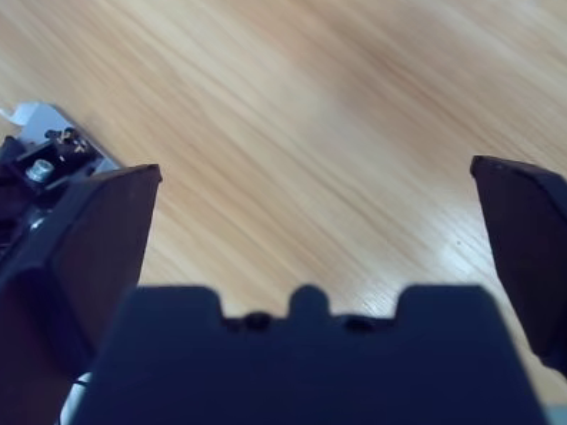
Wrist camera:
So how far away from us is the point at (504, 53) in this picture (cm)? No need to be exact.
Estimated at 25 centimeters.
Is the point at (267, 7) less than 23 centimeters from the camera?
no
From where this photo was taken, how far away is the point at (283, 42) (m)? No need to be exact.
Depth: 0.29 meters.
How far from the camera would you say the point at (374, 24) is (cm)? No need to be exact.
The point at (374, 24) sits about 27 centimeters away.
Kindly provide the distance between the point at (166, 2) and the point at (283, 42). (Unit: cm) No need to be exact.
The distance is about 10 centimeters.
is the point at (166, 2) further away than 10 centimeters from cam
yes
